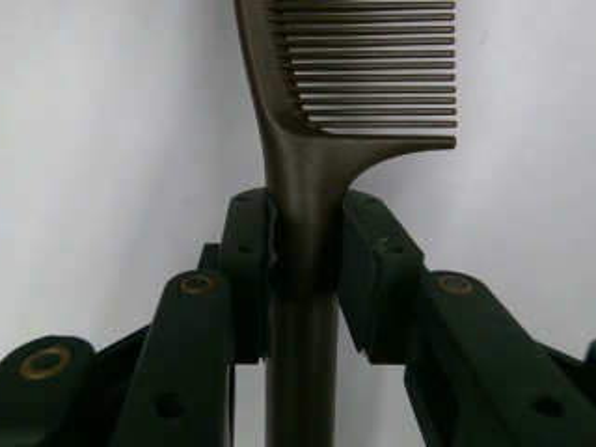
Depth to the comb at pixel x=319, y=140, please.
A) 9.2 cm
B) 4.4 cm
A
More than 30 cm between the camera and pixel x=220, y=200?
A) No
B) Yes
A
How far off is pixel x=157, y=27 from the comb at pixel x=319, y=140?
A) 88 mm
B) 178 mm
A
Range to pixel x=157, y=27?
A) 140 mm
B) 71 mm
A
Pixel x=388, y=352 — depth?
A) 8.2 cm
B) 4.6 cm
A
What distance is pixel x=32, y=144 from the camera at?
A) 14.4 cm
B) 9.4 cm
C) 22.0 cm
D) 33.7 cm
A
